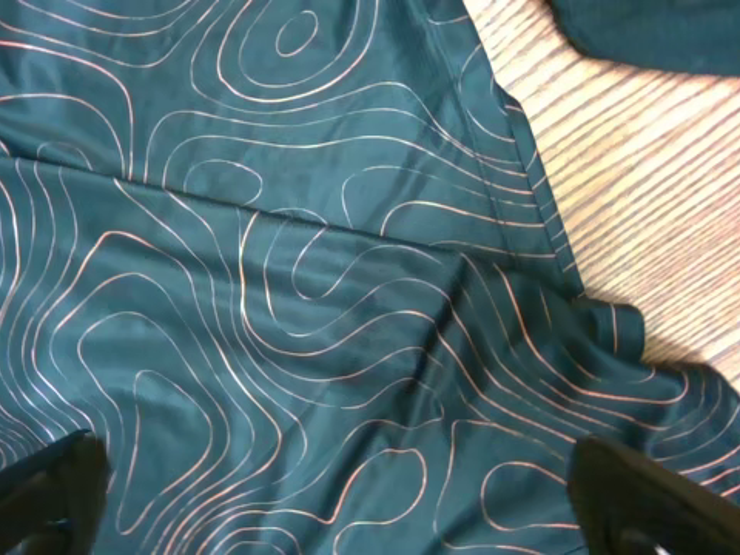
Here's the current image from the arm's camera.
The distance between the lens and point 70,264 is 28.2 centimeters.
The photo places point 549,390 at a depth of 25.5 centimeters.
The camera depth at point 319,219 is 26.1 centimeters.
